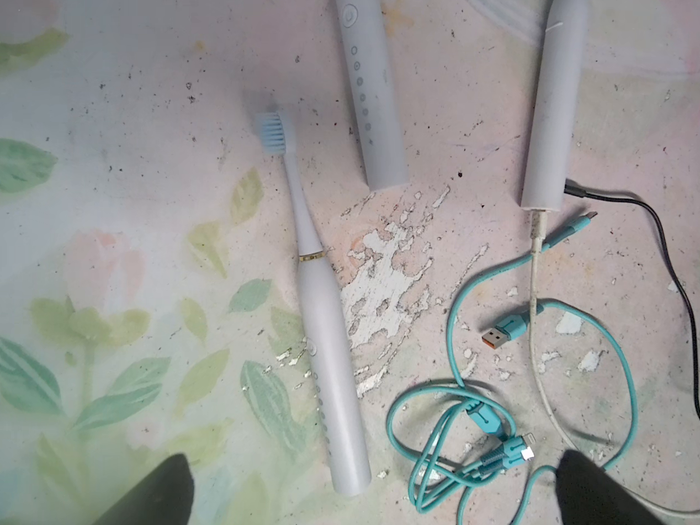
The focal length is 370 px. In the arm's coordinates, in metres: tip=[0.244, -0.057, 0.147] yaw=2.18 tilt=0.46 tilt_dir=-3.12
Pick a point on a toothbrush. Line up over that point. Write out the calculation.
Toothbrush: at (317, 282)
Where the gripper would land: (317, 324)
Gap right in the image ≈ 0.000 m
Gap up in the image ≈ 0.022 m
Image right, in the arm's axes = (cos(yaw), sin(yaw)) = (cos(2.18), sin(2.18)) = (-0.572, 0.820)
Image up, in the arm's axes = (-sin(yaw), cos(yaw)) = (-0.820, -0.572)
Move = gap right × image right + gap up × image up = 0.000 × (-0.572, 0.820) + 0.022 × (-0.820, -0.572) = (-0.018, -0.013) m
Goal = tip + move = (0.244, -0.057) + (-0.018, -0.013) = (0.226, -0.070) m
Distance to move = √((-0.018)² + (-0.013)²) = 0.022 m
Already lined up (within 0.02 m)? 0.022 ≥ 0.02, so no
